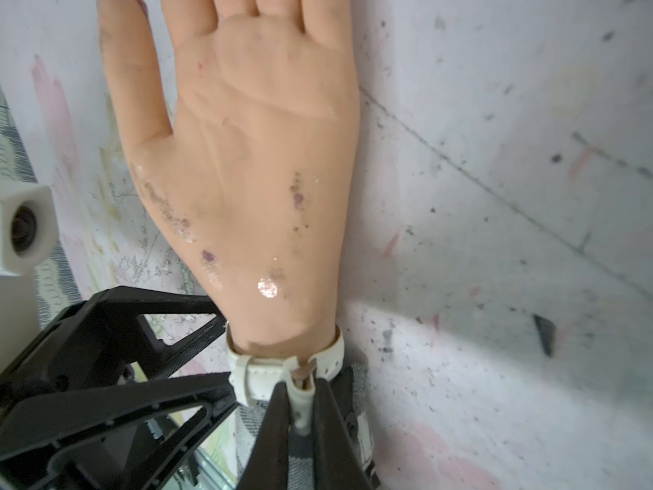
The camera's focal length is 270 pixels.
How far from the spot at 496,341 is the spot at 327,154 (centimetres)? 7.8 cm
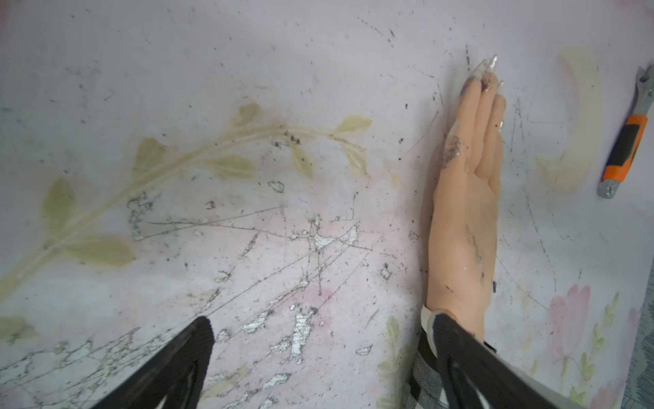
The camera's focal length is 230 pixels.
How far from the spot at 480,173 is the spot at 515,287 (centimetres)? 16.2 cm
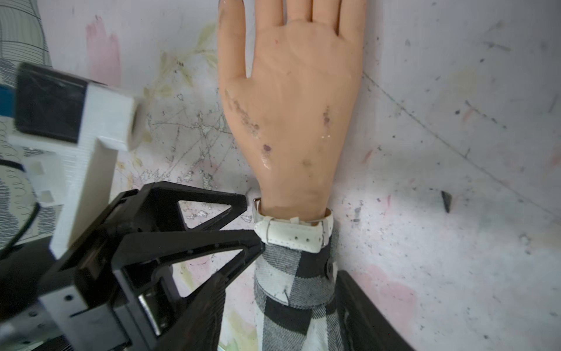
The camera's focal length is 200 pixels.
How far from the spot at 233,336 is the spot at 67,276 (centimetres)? 23.4 cm
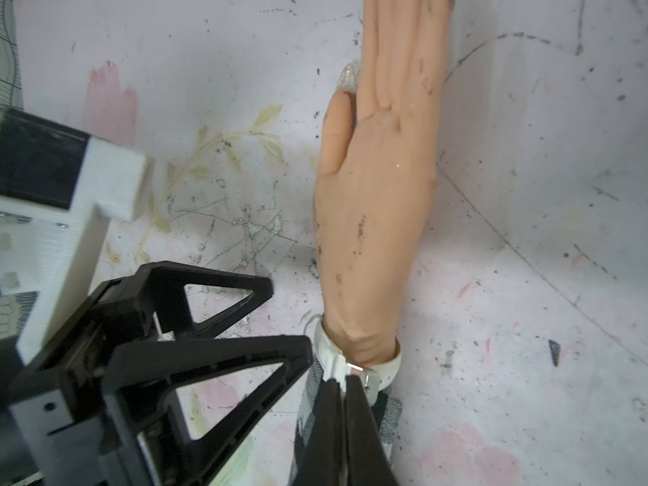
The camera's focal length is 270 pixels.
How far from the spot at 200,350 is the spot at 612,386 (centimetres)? 18.7 cm
